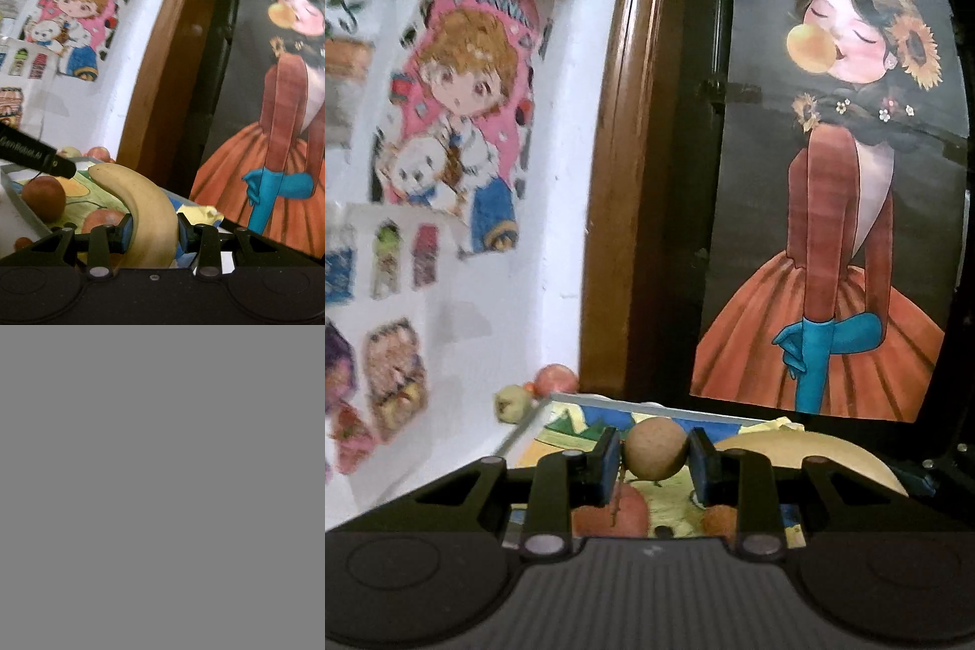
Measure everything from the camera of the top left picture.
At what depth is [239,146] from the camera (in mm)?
588

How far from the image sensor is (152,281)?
0.049 m

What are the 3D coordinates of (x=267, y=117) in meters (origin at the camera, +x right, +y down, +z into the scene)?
(0.346, -0.151, 0.533)

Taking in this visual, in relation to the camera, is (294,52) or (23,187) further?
(294,52)

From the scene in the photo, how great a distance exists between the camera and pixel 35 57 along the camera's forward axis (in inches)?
11.65

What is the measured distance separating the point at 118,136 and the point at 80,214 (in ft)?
1.063

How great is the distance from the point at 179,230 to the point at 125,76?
0.529 meters

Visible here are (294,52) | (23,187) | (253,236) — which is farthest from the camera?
(294,52)

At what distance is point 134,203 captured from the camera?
0.135m

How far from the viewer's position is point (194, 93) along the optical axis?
0.649 m

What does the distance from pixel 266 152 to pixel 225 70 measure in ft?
1.044

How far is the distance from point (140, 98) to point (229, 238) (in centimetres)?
48.3

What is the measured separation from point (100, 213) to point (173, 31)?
512 millimetres

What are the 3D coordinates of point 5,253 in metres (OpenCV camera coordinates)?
(-0.180, 0.102, 0.139)

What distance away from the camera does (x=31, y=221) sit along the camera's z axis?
185 millimetres

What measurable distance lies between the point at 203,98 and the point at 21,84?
56.7 centimetres

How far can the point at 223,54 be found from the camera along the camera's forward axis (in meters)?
0.580

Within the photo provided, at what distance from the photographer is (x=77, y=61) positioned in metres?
0.397

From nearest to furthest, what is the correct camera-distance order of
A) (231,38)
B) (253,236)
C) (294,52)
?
(253,236) < (294,52) < (231,38)

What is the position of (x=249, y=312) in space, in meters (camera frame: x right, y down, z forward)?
(0.024, 0.039, 0.033)

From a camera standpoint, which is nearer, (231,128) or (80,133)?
(80,133)

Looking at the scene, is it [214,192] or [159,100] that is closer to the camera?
[159,100]

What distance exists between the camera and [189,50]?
1.756 ft
